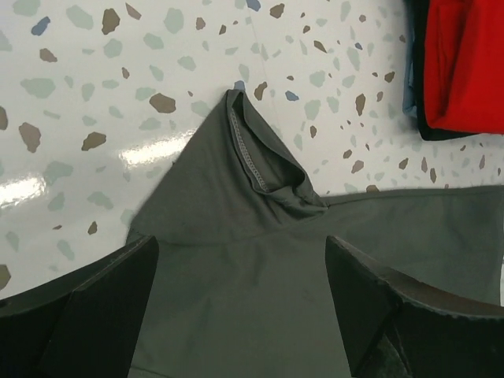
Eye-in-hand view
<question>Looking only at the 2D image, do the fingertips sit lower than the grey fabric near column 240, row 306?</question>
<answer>no</answer>
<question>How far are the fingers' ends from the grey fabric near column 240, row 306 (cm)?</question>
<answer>17.2</answer>
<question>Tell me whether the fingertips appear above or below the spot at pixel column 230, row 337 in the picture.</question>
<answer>above</answer>
